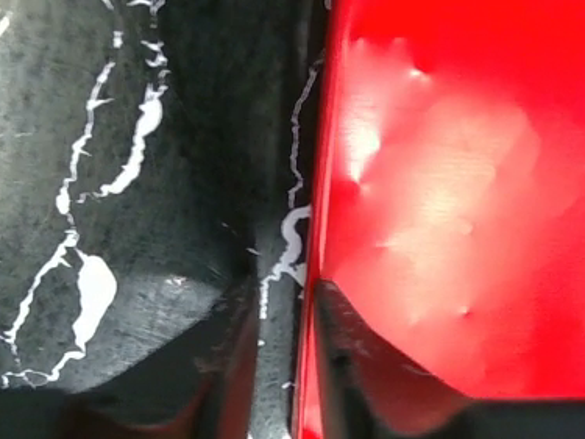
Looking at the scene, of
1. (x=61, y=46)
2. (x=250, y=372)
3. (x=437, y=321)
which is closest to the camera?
(x=61, y=46)

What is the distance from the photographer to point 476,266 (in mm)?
155

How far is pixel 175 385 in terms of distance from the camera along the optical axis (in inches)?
3.23

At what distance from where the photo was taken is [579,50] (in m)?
0.130

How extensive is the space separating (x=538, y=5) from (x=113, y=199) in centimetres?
9.9

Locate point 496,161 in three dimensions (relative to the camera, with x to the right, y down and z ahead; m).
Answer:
(0.047, -0.013, 0.141)

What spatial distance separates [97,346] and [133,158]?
5.2cm

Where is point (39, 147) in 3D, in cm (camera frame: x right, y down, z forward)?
(-5.2, -1.5, 12.5)

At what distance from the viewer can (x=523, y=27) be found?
0.412 ft

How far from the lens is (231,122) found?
5.10 inches

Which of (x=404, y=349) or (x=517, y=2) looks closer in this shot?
(x=517, y=2)

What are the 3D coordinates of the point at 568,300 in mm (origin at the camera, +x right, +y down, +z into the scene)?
(75, 22, 165)

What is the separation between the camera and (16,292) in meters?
0.140

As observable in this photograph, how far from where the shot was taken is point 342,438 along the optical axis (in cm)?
8.2

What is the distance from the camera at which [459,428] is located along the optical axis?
40mm

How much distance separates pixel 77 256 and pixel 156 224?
20 millimetres

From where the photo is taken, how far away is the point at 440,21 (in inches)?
4.84

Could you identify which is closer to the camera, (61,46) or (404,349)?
(61,46)

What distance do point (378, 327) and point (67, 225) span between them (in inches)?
3.23

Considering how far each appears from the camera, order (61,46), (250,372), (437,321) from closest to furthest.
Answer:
(61,46), (250,372), (437,321)

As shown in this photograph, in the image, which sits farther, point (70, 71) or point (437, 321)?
point (437, 321)

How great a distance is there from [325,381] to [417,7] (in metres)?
0.075
